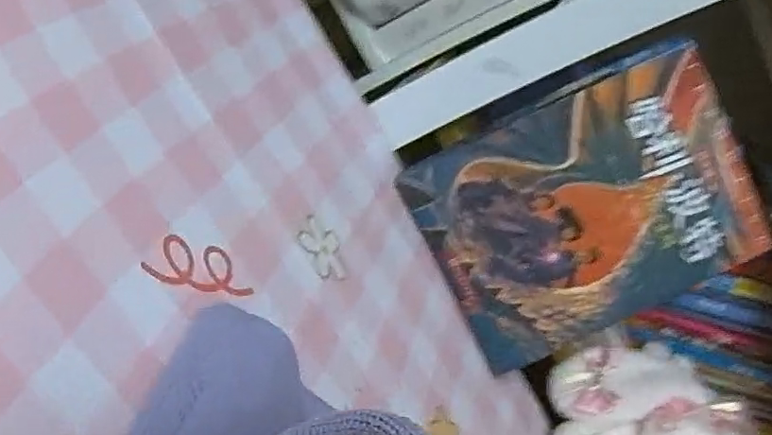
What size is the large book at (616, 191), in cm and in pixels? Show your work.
Physical span: about 23.0 cm
Endpoints: (446, 276), (733, 134)
Span in pixels = sqrt((733 - 446)^2 + (276 - 134)^2) = 320 px
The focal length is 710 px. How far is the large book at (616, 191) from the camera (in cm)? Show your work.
Depth = focal length * physical span / span in pixels = 710 * 23.0 / 320 = 51.0 cm
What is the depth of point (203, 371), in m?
0.259
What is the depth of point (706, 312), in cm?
63.1
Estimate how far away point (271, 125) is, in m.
0.369
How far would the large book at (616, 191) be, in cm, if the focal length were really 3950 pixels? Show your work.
Depth = focal length * physical span / span in pixels = 3950 * 23.0 / 320 = 283.9 cm
